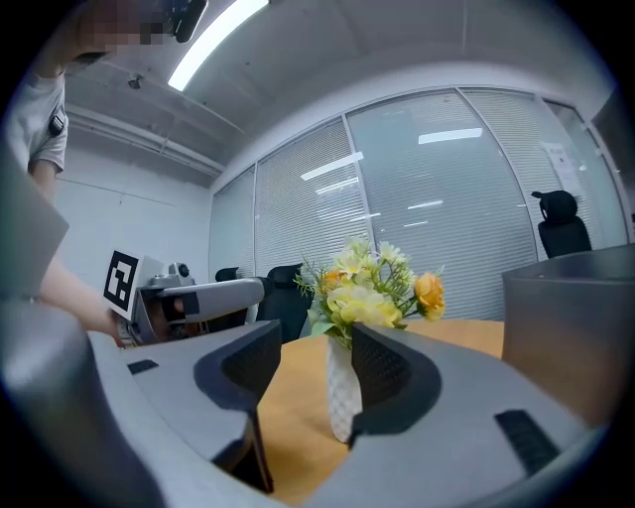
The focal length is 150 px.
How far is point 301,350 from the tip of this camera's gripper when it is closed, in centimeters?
48.8

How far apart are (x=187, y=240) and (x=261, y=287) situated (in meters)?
2.440

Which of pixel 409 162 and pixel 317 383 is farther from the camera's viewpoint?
pixel 409 162

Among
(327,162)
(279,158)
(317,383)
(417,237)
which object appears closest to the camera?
(317,383)

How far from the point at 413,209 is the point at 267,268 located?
3.977ft

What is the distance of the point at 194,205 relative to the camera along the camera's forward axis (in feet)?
6.293

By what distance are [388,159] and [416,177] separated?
0.234m

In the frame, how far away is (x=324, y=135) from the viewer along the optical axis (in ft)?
3.796

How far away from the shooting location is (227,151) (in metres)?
2.029

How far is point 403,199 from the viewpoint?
832 millimetres

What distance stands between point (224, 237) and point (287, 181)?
110.3 cm

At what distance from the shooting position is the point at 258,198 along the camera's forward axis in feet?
4.793

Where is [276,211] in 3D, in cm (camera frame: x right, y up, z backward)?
(-39.2, 35.6, -131.3)

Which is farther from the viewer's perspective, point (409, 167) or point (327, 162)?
point (327, 162)

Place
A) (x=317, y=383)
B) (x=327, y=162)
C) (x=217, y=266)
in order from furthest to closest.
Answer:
(x=217, y=266), (x=327, y=162), (x=317, y=383)

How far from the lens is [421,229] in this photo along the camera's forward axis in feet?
2.534

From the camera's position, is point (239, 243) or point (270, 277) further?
point (239, 243)

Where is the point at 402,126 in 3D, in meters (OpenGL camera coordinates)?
(0.626, 0.938, -0.847)

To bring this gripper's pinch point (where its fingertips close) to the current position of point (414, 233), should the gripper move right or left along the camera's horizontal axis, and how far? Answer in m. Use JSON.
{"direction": "right", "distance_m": 0.564}

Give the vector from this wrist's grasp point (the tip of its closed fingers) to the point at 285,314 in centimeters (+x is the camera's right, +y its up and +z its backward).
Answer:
(-20.7, -34.5, -77.9)

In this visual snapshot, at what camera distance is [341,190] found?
102.9 centimetres

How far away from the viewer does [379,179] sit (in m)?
0.912

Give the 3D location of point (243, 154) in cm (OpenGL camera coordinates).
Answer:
(-106.3, 135.7, -175.6)

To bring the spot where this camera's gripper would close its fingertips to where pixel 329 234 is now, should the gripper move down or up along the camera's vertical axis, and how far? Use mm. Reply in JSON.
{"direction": "up", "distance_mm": 166}

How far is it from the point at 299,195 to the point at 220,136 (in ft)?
6.990

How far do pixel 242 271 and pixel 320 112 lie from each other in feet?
6.027

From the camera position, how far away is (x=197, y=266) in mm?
1776
